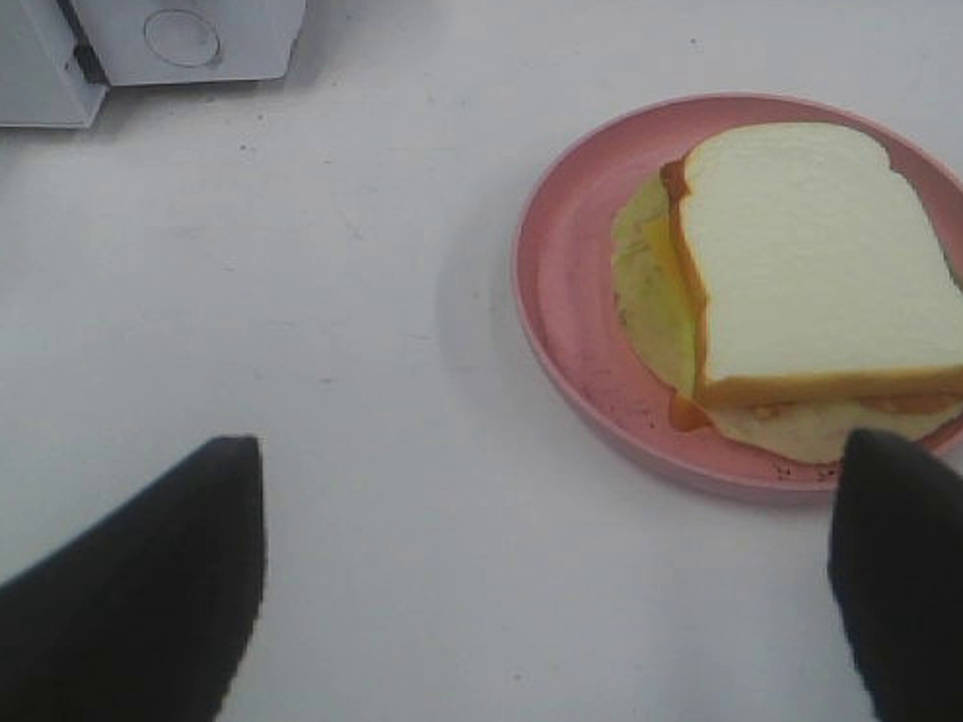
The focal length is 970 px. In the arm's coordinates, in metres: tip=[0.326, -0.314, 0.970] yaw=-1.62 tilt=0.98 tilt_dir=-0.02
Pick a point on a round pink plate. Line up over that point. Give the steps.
Round pink plate: pixel (561, 310)
Spot straight below the gripper: below the image
Error right in the image ≈ 0.005 m
Error up in the image ≈ 0.179 m
Image right, in the arm's axes = (cos(yaw), sin(yaw)) = (cos(-1.62), sin(-1.62)) = (-0.049, -0.999)
Image up, in the arm's axes = (-sin(yaw), cos(yaw)) = (0.999, -0.049)
Move = error right × image right + error up × image up = 0.005 × (-0.049, -0.999) + 0.179 × (0.999, -0.049) = (0.179, -0.014) m
Target = tip + move = (0.326, -0.314) + (0.179, -0.014) = (0.505, -0.328) m
Distance to move = √(0.179² + (-0.014)²) = 0.180 m
Lined up before the move (within 0.02 m)? 0.180 ≥ 0.02, so no
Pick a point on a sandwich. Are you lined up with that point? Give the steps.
Sandwich: pixel (820, 277)
Spot straight below the gripper: below the image
Error right in the image ≈ 0.104 m
Error up in the image ≈ 0.162 m
Image right, in the arm's axes = (cos(yaw), sin(yaw)) = (cos(-1.62), sin(-1.62)) = (-0.049, -0.999)
Image up, in the arm's axes = (-sin(yaw), cos(yaw)) = (0.999, -0.049)
Move = error right × image right + error up × image up = 0.104 × (-0.049, -0.999) + 0.162 × (0.999, -0.049) = (0.157, -0.112) m
Target = tip + move = (0.326, -0.314) + (0.157, -0.112) = (0.483, -0.426) m
Distance to move = √(0.157² + (-0.112)²) = 0.193 m
Lined up (within 0.02 m)? 0.193 ≥ 0.02, so no
